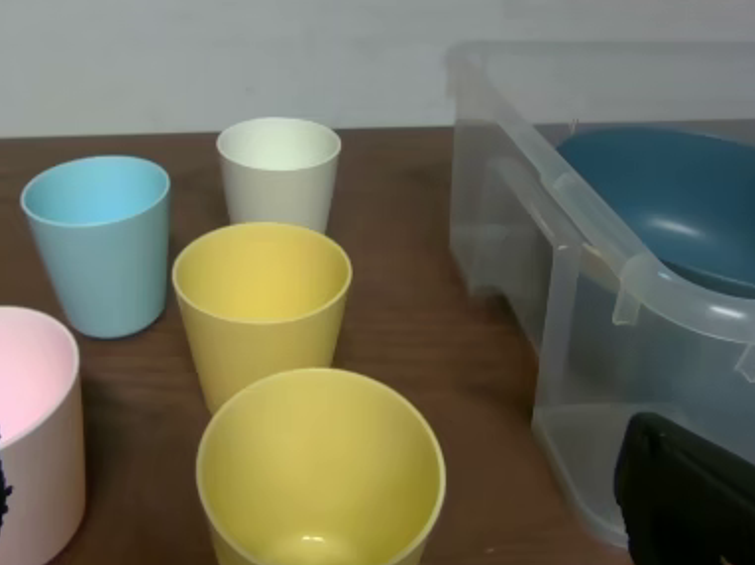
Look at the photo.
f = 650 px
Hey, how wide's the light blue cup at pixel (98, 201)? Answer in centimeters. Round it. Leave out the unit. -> 7
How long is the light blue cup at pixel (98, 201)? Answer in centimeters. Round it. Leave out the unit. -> 10
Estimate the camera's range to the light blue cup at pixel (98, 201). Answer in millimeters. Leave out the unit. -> 365
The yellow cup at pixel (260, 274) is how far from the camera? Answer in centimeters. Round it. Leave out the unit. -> 32
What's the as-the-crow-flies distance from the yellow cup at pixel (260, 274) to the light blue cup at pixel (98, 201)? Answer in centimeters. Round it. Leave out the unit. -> 11
